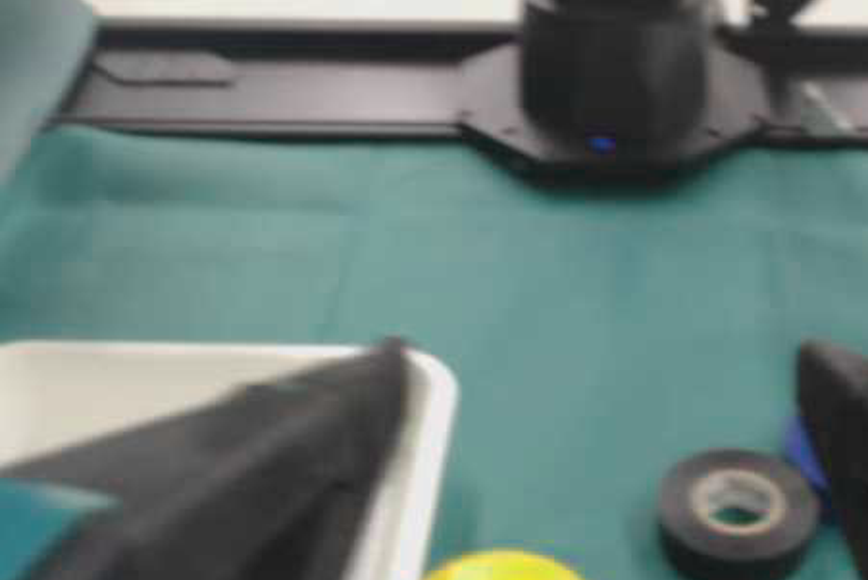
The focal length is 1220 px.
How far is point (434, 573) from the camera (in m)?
0.500
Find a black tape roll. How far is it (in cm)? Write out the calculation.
Pixel: (738, 511)
Edge pixels: (659, 519), (816, 519)
Apparent size = 816 − 659 = 157 px
Physical size ≈ 6.5 cm
Depth = focal length × physical size / apparent size = 1220 × 6.5 / 157 = 50.5 cm
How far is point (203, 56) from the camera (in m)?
0.920
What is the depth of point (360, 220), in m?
0.729
